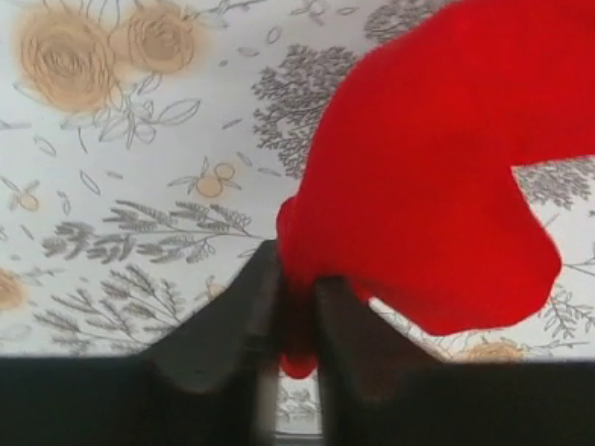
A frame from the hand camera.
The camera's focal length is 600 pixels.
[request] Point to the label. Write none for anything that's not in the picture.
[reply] none
[request] What's the camera's distance to the floral table @ 53,119 (cm)? Write none for anything that's not in the picture.
[reply] The depth is 25.3 centimeters.
